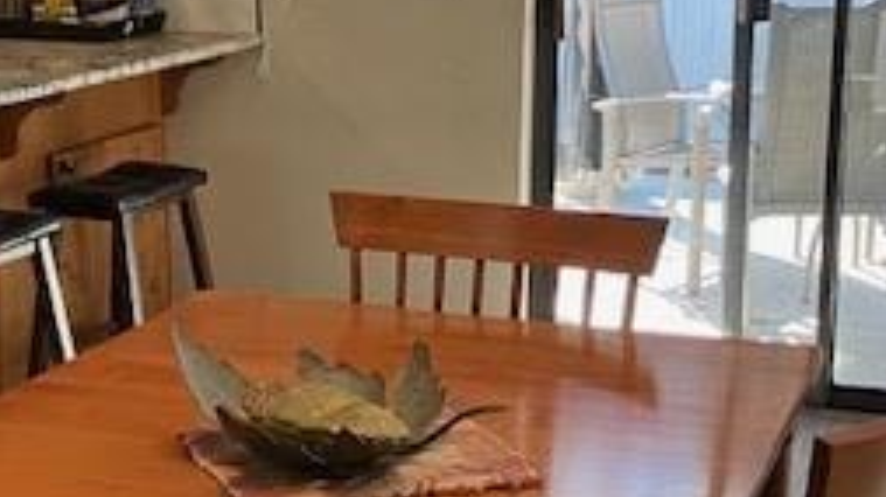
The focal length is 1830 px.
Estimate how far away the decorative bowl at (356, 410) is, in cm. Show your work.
Edges: (192, 400), (499, 408)
Real size ≈ 34.5 cm
Apparent size = √((499 − 192)² + (408 − 400)²) = 307 px
Distance from the camera = focal length × real size ÷ apparent size = 1830 × 34.5 ÷ 307 = 205.7 cm
